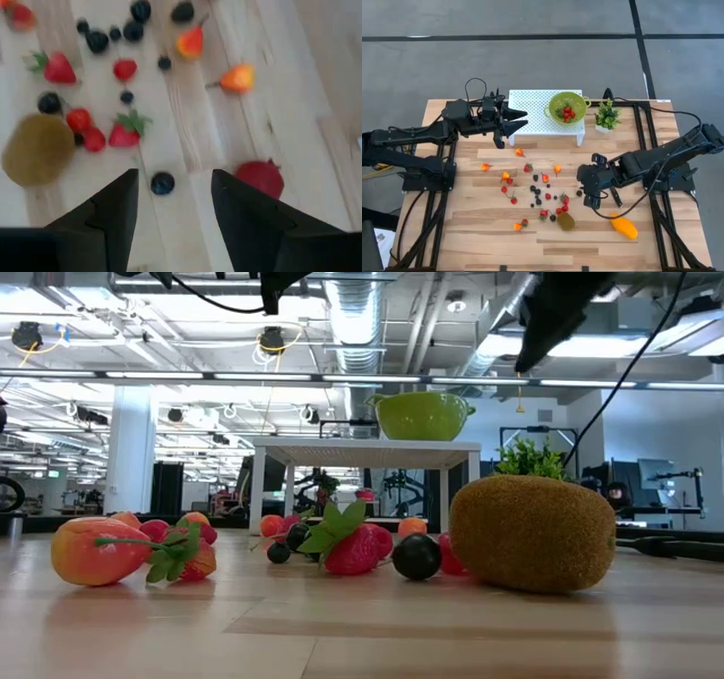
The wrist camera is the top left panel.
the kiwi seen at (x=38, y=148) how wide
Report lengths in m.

0.059 m

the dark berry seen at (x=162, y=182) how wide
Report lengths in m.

0.025 m

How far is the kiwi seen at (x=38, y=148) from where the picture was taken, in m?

0.227 m

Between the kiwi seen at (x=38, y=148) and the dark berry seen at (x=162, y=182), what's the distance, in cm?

12.3 cm

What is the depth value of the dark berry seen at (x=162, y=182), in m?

0.250 m

